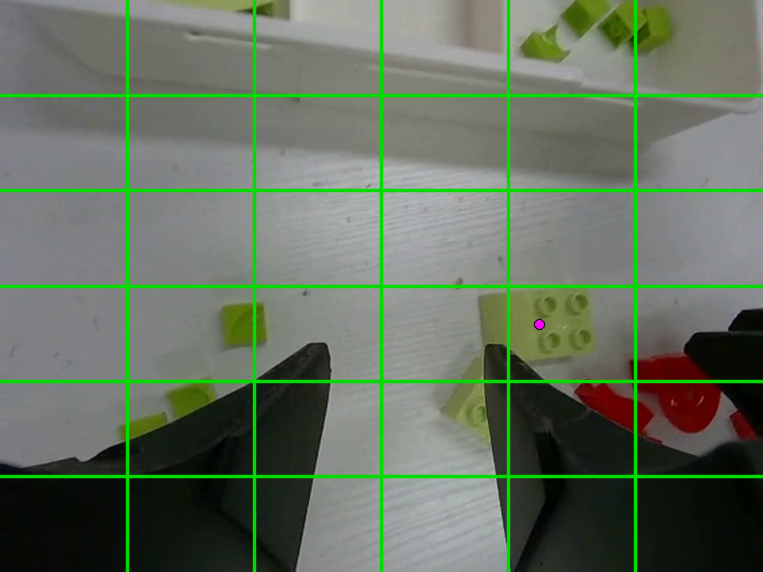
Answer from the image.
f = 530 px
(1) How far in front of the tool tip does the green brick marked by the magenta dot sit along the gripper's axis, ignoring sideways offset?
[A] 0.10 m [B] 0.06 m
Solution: B
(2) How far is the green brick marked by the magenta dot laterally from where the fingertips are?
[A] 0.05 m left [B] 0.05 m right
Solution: B
